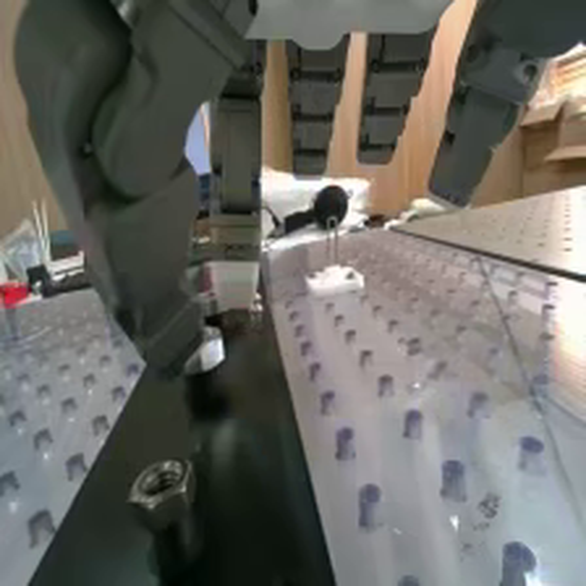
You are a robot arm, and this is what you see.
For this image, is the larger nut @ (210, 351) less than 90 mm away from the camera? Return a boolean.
false
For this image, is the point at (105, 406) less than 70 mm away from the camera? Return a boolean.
false
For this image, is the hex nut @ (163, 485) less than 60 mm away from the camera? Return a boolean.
false
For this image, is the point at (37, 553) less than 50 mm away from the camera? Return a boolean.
false
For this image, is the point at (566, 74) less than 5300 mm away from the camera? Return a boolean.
true
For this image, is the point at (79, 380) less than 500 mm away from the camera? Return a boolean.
true
